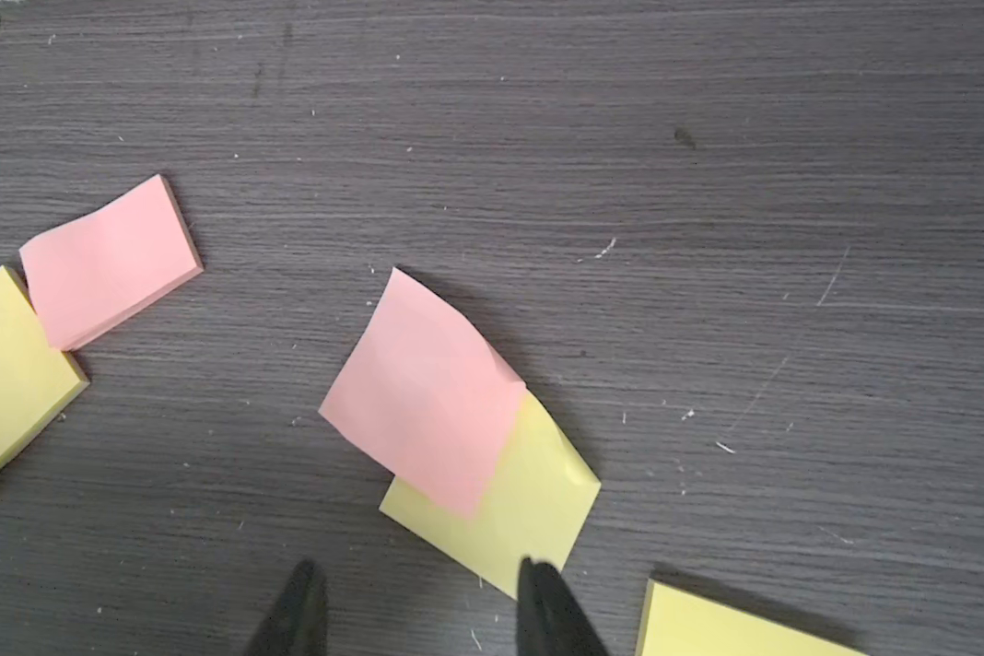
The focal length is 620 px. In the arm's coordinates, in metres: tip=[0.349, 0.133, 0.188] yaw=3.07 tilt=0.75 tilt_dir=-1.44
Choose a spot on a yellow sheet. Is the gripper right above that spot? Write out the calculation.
Yellow sheet: pixel (542, 491)
Where the gripper would land: (510, 488)
Offset right in the image ≈ 0.012 m
Offset up in the image ≈ -0.001 m
Image right, in the arm's axes = (cos(yaw), sin(yaw)) = (cos(3.07), sin(3.07)) = (-0.997, 0.072)
Image up, in the arm's axes = (-sin(yaw), cos(yaw)) = (-0.072, -0.997)
Move = offset right × image right + offset up × image up = 0.012 × (-0.997, 0.072) + (-0.001) × (-0.072, -0.997) = (-0.012, 0.002) m
Target = tip + move = (0.349, 0.133) + (-0.012, 0.002) = (0.337, 0.135) m
Distance to move = √((-0.012)² + 0.002²) = 0.012 m
Lined up (within 0.02 m)? 0.012 < 0.02, so yes
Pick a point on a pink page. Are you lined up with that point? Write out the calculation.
Pink page: pixel (425, 395)
Where the gripper would land: (510, 488)
Offset right in the image ≈ -0.034 m
Offset up in the image ≈ 0.034 m
Image right, in the arm's axes = (cos(yaw), sin(yaw)) = (cos(3.07), sin(3.07)) = (-0.997, 0.072)
Image up, in the arm's axes = (-sin(yaw), cos(yaw)) = (-0.072, -0.997)
Move = offset right × image right + offset up × image up = -0.034 × (-0.997, 0.072) + 0.034 × (-0.072, -0.997) = (0.031, -0.036) m
Target = tip + move = (0.349, 0.133) + (0.031, -0.036) = (0.380, 0.097) m
Distance to move = √(0.031² + (-0.036)²) = 0.048 m
Lined up (within 0.02 m)? 0.048 ≥ 0.02, so no
